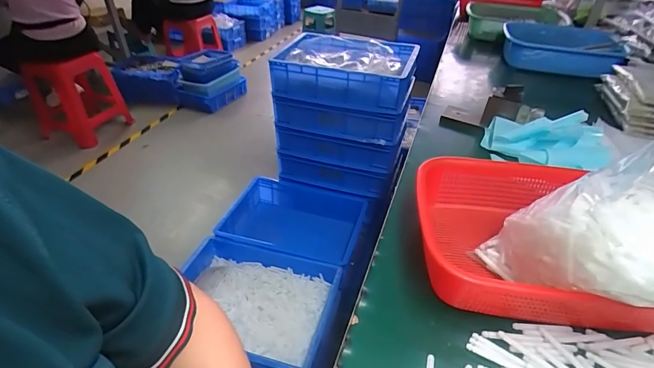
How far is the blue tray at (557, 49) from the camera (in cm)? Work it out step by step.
Edges: (504, 43), (626, 56)
Physical size ~ 32.3 cm
Size in the image = sqrt((626 - 504)**2 + (56 - 43)**2) = 123 px
Focal length ~ 370 px
Distance = focal length * physical size / size in the image = 370 * 32.3 / 123 = 97.2 cm
